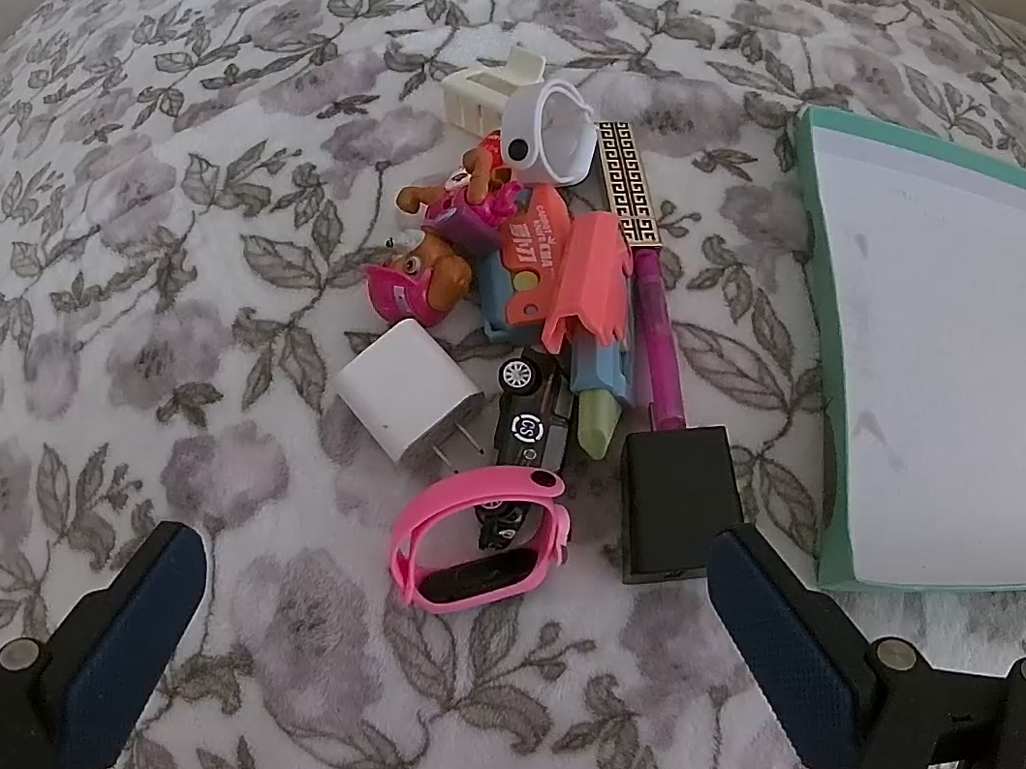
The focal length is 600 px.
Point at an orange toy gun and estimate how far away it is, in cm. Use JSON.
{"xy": [575, 278], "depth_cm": 20.3}
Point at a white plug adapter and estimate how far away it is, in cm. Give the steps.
Location: (408, 398)
Opposite edges: (369, 345), (444, 434)
Size in pixels = √((444 − 369)² + (434 − 345)²) = 116 px
Real size ≈ 4.6 cm
Depth = focal length × real size / size in pixels = 600 × 4.6 / 116 = 23.8 cm
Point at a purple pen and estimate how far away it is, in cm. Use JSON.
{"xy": [660, 335], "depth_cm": 22.1}
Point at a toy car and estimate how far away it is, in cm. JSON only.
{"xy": [528, 427], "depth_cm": 20.5}
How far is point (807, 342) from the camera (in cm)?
23.3
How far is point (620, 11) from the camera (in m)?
0.34
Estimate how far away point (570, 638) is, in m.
0.20
